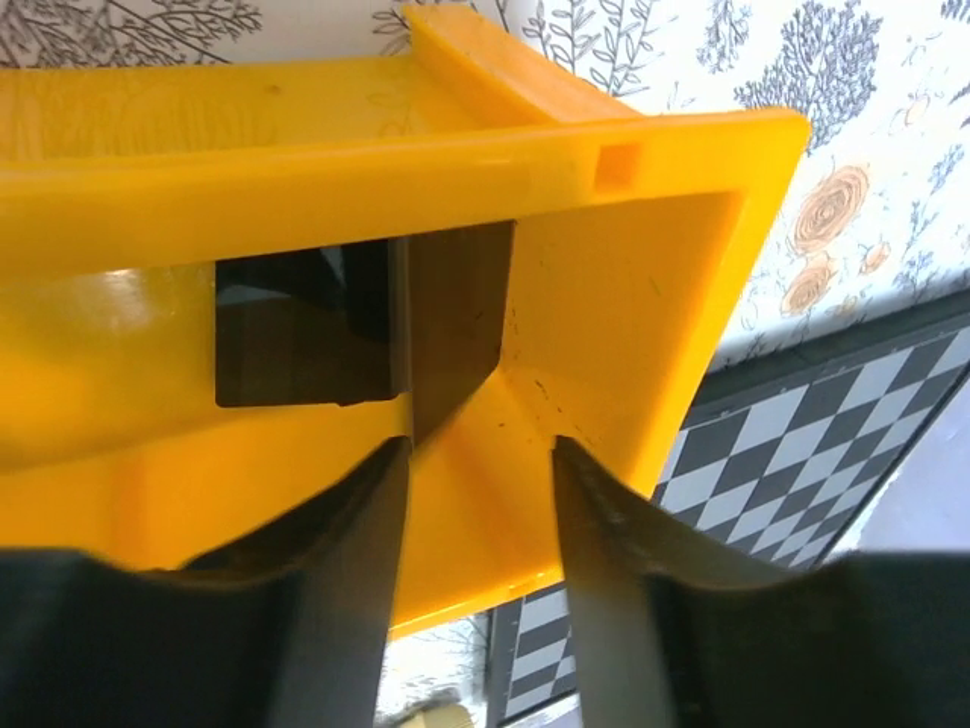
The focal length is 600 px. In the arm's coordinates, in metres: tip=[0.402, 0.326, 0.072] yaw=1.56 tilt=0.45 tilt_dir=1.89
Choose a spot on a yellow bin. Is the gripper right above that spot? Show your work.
Yellow bin: pixel (143, 175)
Going straight down, the gripper lands at: (426, 357)
Error right in the picture ~ -0.047 m
Error up in the picture ~ 0.089 m
Picture right, in the arm's axes = (cos(yaw), sin(yaw)) = (cos(1.56), sin(1.56)) = (0.011, 1.000)
Picture up, in the arm's axes = (-sin(yaw), cos(yaw)) = (-1.000, 0.011)
Move = error right * picture right + error up * picture up = -0.047 * (0.011, 1.000) + 0.089 * (-1.000, 0.011) = (-0.090, -0.046) m
Goal = tip + move = (0.402, 0.326) + (-0.090, -0.046) = (0.312, 0.280) m
Length of the move = sqrt((-0.090)**2 + (-0.046)**2) = 0.101 m
Lined up (within 0.02 m)? 0.101 >= 0.02, so no
